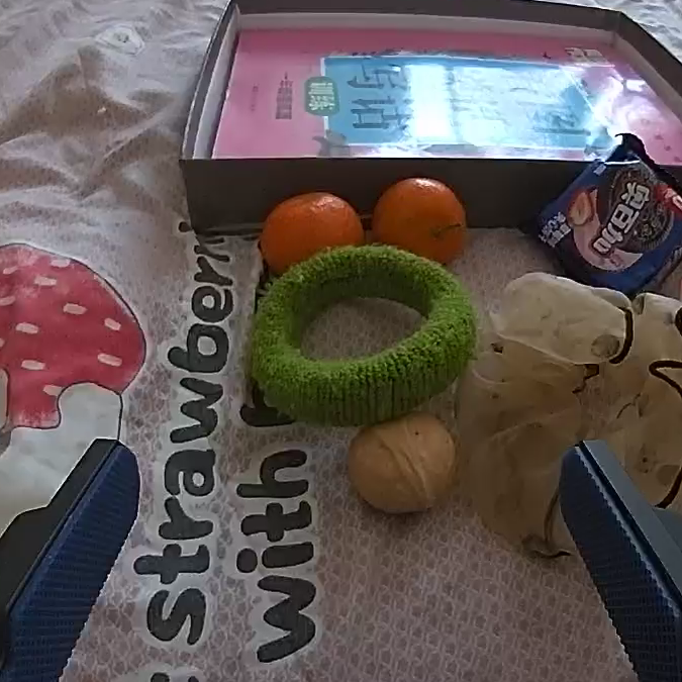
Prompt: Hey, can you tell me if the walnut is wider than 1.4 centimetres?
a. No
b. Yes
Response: b.

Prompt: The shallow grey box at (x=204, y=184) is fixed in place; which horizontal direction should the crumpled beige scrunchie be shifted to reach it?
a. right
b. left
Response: b.

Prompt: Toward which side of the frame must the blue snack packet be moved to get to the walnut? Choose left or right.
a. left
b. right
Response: a.

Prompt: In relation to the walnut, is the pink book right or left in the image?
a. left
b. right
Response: a.

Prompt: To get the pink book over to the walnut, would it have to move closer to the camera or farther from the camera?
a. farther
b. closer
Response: b.

